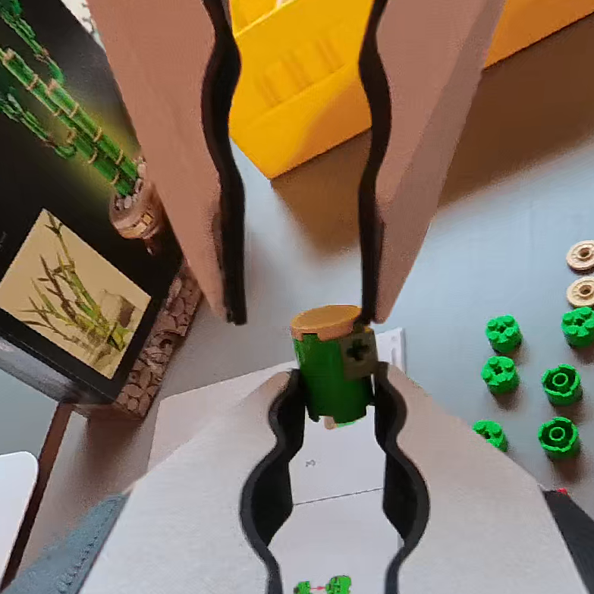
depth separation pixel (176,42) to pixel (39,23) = 0.279 m
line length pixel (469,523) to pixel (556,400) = 0.201 m
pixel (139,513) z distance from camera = 0.088 m
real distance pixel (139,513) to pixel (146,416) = 0.340 m
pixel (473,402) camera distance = 0.290 m
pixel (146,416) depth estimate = 0.415 m
